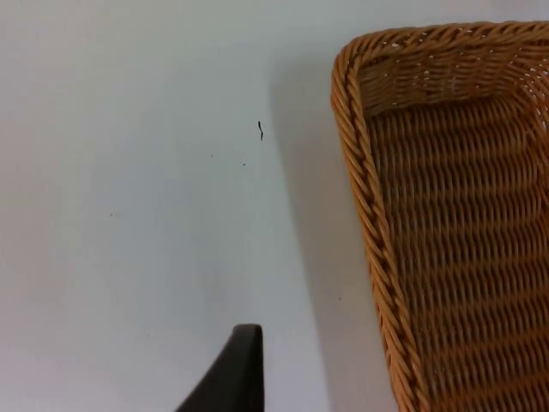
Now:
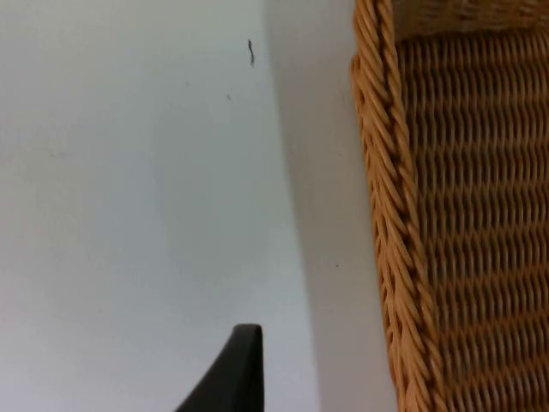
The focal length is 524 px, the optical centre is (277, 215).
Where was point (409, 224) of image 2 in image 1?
[385, 251]
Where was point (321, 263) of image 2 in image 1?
[324, 296]
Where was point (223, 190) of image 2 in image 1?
[239, 237]
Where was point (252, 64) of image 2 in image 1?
[262, 139]
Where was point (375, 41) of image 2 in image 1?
[347, 113]
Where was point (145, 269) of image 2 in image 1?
[177, 303]
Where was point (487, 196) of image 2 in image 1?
[463, 235]
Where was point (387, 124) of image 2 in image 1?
[361, 174]
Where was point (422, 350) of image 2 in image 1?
[403, 353]
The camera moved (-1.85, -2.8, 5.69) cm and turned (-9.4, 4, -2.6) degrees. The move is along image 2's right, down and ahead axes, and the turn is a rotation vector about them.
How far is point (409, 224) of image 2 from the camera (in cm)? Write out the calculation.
Same point in image 1: (385, 251)
Lens distortion: small
Corrected for the turn = (385, 251) rotated by (9.4, -4, 2.6) degrees = (348, 169)
Disparity in x = 348 - 409 = -61 px
Pixels from centre = 348 - 277 = 71 px
Depth = (focal length × move right - pixels from centre × move ahead) / disparity = (524 × (-1.85) - 71 × 5.69) / (-61) = (-969.4 - 403.99) / (-61) = -1373.39 / (-61) = 22.5 cm
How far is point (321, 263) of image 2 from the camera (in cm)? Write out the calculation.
Same point in image 1: (324, 296)
Lens distortion: small
Corrected for the turn = (324, 296) rotated by (9.4, -4, 2.6) degrees = (285, 210)
Disparity in y = 210 - 263 = -53 px
Pixels from centre = 210 - 215 = -5 px
Depth = (focal length × move down - pixels from centre × move ahead) / disparity = (524 × (-2.8) - (-5) × 5.69) / (-53) = (-1467.2 - (-28.45)) / (-53) = -1438.75 / (-53) = 27.1 cm
